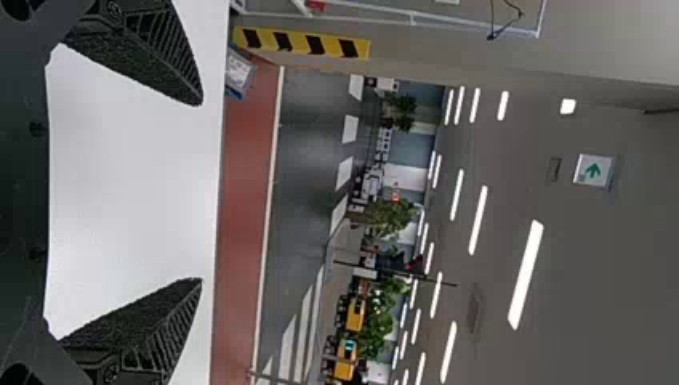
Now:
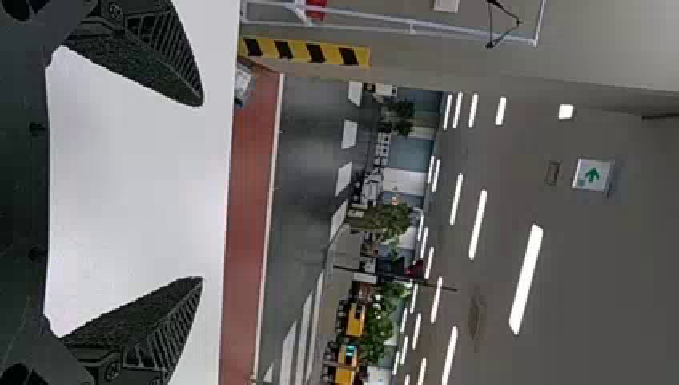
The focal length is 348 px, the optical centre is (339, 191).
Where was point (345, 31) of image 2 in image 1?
[345, 22]
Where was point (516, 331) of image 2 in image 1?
[515, 326]
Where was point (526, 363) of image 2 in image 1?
[524, 358]
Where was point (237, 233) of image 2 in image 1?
[236, 226]
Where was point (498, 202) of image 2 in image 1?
[499, 198]
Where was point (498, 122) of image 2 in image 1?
[500, 117]
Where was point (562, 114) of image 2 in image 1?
[564, 109]
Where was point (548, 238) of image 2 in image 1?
[548, 233]
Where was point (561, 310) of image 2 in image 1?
[560, 305]
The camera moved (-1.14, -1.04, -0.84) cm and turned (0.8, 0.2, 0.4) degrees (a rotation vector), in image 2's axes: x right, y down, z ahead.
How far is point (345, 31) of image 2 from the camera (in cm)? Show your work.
Match in image 1: (345, 22)
Lens distortion: small
Without the rotation = (345, 22) rotated by (-0.8, -0.2, -0.4) degrees = (343, 28)
Shift in y = 28 − 31 = -3 px, too small to triangulate
Depth by eye ≈ 186.0 cm
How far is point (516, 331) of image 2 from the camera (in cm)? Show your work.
Match in image 1: (515, 326)
Lens distortion: small
Without the rotation = (515, 326) rotated by (-0.8, -0.2, -0.4) degrees = (515, 330)
Shift in x = 515 − 516 = -1 px, too small to triangulate
Depth by eye ≈ 382.9 cm
